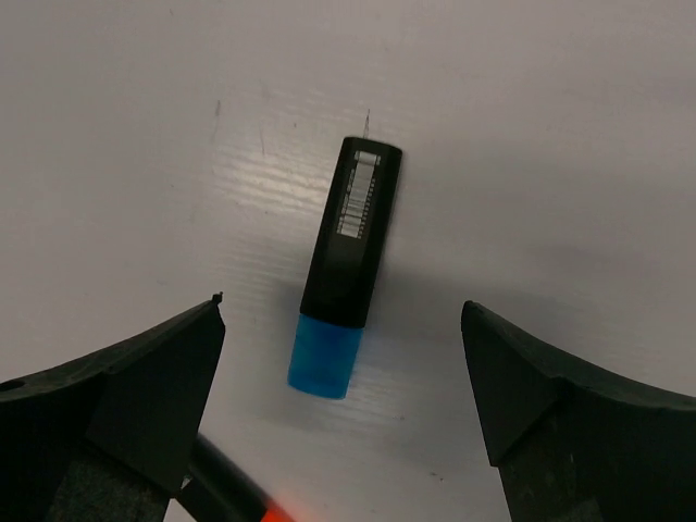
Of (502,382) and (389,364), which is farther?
(389,364)

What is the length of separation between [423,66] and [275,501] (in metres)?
0.202

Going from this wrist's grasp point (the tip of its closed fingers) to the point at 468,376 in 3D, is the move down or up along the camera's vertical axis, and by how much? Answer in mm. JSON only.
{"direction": "down", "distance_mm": 31}

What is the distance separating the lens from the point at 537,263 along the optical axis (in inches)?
6.73

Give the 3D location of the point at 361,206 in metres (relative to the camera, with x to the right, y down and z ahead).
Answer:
(0.001, -0.020, 0.164)

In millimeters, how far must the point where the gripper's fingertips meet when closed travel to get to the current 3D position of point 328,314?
20

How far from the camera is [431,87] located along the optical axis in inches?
6.59

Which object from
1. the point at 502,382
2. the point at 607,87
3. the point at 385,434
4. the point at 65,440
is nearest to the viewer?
the point at 65,440

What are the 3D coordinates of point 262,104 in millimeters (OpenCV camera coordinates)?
(-39, -63, 176)

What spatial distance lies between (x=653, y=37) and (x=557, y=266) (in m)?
0.091

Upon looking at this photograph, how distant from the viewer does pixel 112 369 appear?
8.7cm

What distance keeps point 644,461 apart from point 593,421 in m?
0.011

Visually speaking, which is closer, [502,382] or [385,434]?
[502,382]

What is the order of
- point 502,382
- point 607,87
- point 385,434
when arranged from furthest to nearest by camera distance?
point 385,434, point 607,87, point 502,382

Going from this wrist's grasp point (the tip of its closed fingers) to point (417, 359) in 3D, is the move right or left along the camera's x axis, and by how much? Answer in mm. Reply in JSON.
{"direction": "right", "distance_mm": 31}

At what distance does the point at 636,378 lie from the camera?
0.565ft

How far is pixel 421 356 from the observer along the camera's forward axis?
181 mm

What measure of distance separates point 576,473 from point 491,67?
0.474 feet

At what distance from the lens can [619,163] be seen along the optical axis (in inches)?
6.41

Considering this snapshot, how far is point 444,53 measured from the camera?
0.165 metres

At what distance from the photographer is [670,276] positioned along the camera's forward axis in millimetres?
166

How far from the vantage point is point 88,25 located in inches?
7.07

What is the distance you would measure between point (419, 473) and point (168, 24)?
0.221m

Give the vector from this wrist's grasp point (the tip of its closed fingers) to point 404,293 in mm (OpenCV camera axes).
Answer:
(25, -4, 30)

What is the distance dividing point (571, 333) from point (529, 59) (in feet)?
0.359

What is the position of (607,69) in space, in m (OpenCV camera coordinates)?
(0.094, -0.071, 0.159)

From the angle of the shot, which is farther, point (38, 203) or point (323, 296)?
point (38, 203)
